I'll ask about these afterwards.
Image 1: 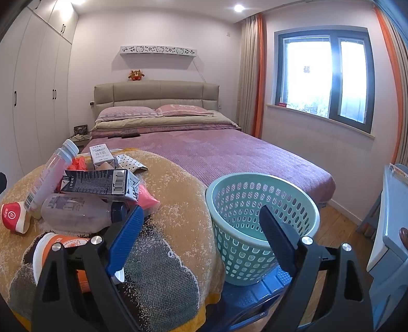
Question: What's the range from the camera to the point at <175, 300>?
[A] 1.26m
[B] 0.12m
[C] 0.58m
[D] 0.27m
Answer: [B] 0.12m

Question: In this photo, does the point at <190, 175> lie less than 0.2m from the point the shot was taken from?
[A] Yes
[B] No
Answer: [B] No

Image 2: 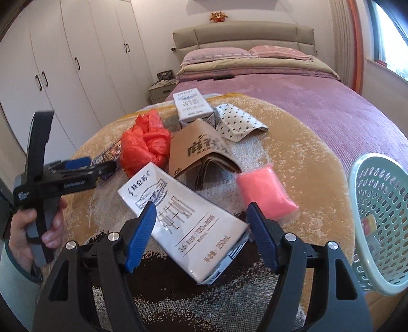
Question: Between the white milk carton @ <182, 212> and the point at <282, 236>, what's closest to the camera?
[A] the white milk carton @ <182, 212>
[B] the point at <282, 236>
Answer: [B] the point at <282, 236>

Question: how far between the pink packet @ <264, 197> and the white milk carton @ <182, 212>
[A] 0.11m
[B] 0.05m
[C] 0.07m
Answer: [C] 0.07m

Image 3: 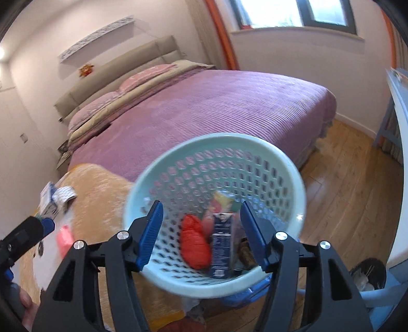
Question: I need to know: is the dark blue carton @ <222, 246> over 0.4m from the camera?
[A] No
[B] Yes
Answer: [A] No

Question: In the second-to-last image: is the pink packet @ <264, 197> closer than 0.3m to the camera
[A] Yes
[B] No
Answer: [A] Yes

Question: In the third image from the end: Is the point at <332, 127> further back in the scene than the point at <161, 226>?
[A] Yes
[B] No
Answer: [A] Yes

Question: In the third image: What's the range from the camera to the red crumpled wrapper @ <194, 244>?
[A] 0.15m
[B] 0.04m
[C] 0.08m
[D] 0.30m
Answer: [D] 0.30m

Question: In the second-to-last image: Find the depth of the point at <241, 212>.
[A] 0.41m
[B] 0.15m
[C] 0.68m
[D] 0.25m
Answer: [B] 0.15m

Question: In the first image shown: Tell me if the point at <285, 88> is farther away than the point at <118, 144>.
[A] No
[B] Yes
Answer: [B] Yes

